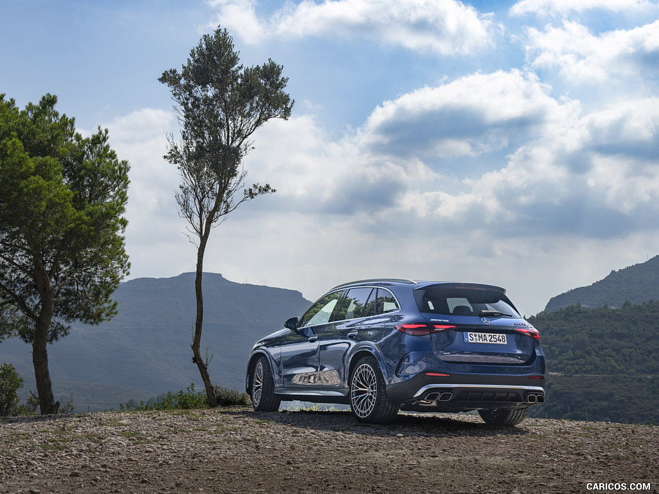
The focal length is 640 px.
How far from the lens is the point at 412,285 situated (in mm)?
7805

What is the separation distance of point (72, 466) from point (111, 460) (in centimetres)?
36

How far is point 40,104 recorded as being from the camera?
2031 centimetres

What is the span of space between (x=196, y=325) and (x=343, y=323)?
6090 millimetres

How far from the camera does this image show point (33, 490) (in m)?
4.75

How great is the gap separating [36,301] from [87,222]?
3941 millimetres

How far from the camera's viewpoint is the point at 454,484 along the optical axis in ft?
15.3

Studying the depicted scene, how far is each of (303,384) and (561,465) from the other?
14.4 ft

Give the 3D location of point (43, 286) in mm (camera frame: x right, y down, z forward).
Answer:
(-8394, 1161, 18641)

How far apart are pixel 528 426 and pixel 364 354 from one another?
2557mm

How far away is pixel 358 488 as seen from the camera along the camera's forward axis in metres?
4.59

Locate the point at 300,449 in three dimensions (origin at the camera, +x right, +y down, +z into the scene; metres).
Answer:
(-0.29, 2.00, 6.25)

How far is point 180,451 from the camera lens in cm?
625

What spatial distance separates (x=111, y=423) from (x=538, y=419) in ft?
21.3

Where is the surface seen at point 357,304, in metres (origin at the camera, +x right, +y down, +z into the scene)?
(0.38, 0.78, 8.60)

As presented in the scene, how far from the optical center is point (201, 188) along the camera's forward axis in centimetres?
1445

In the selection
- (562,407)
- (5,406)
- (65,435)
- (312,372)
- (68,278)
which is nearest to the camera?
(65,435)

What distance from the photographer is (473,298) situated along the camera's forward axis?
7.82 meters

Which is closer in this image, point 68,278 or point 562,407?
point 68,278

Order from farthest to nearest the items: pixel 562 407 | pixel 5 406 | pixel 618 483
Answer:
pixel 562 407
pixel 5 406
pixel 618 483

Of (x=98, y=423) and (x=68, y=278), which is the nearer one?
(x=98, y=423)

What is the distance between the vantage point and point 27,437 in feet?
23.8

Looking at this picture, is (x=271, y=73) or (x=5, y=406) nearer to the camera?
(x=271, y=73)
